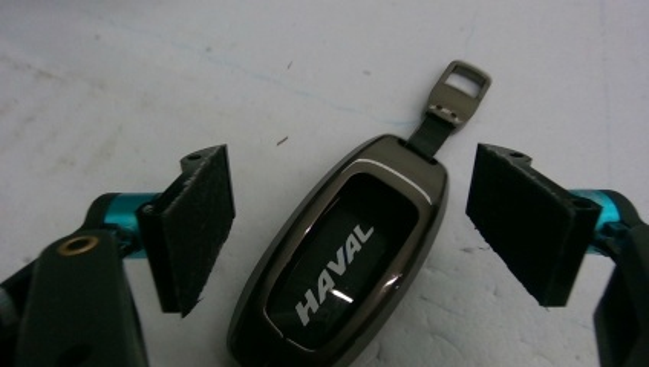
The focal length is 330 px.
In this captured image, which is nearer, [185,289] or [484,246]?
[185,289]

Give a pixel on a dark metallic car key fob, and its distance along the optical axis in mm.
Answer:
(345, 260), 96 mm

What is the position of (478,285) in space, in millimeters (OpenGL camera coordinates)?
(53, -34, -112)

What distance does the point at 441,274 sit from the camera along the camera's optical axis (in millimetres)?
112

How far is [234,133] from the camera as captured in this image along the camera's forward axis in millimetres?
130

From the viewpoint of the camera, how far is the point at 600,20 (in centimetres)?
19.3

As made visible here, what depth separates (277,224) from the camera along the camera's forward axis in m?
0.115

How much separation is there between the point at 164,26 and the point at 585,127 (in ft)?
0.660

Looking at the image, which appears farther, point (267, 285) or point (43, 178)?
point (43, 178)

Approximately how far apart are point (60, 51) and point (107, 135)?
0.175 feet

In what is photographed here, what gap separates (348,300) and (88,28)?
0.164 metres

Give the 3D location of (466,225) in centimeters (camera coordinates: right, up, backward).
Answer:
(5.3, -1.5, -12.2)

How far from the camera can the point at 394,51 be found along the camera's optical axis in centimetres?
16.2

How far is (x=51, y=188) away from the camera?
11.3 centimetres

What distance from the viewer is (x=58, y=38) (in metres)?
0.145

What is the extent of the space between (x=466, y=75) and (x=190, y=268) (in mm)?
144

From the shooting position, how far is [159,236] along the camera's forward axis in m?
0.069

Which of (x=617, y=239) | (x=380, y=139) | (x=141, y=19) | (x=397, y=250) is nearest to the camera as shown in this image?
(x=617, y=239)
